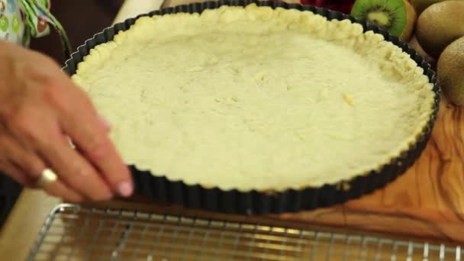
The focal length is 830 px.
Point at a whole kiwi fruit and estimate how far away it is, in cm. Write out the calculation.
Position in the image: (452, 72)
Edges: (452, 42), (452, 102)
Apparent span = 102 - 42 = 60 px
Real span ≈ 5.0 cm
Depth = focal length × real span / apparent span = 830 × 5.0 / 60 = 69.2 cm
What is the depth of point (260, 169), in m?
0.61
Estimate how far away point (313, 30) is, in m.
0.78
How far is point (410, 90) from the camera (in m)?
0.69
